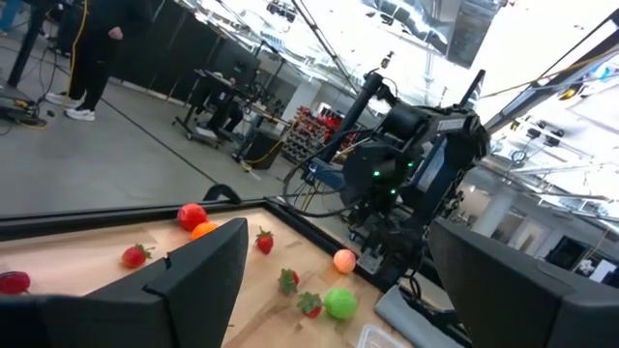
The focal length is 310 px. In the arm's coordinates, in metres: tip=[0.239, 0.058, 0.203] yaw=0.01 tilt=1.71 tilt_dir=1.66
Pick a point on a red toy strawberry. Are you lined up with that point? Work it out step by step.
Red toy strawberry: at (310, 304)
Where the gripper would land, going straight down: below the image
Error right in the image ≈ 0.108 m
Error up in the image ≈ 0.342 m
Image right, in the arm's axes = (cos(yaw), sin(yaw)) = (cos(0.01), sin(0.01)) = (1.000, 0.010)
Image up, in the arm's axes = (-sin(yaw), cos(yaw)) = (-0.010, 1.000)
Move = error right * image right + error up * image up = 0.108 * (1.000, 0.010) + 0.342 * (-0.010, 1.000) = (0.105, 0.343) m
Target = tip + move = (0.239, 0.058) + (0.105, 0.343) = (0.344, 0.401) m
Length of the move = sqrt(0.105^2 + 0.343^2) = 0.359 m
Lined up (within 0.02 m)? 0.359 >= 0.02, so no
